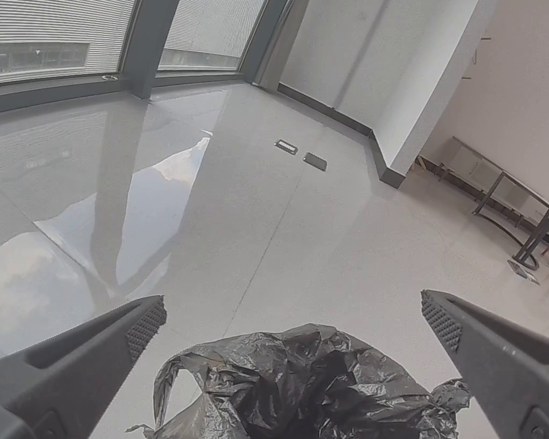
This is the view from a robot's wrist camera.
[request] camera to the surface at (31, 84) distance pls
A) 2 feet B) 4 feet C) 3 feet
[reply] A) 2 feet
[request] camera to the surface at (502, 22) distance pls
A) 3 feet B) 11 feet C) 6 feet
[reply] C) 6 feet
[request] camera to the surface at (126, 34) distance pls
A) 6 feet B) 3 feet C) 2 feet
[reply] B) 3 feet
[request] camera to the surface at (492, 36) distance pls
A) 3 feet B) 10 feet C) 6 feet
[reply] C) 6 feet
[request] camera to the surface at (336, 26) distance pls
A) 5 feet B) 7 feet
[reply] B) 7 feet
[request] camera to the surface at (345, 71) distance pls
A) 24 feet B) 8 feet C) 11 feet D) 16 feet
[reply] B) 8 feet
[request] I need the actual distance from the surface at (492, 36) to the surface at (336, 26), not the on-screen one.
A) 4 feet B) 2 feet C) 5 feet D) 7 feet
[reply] C) 5 feet
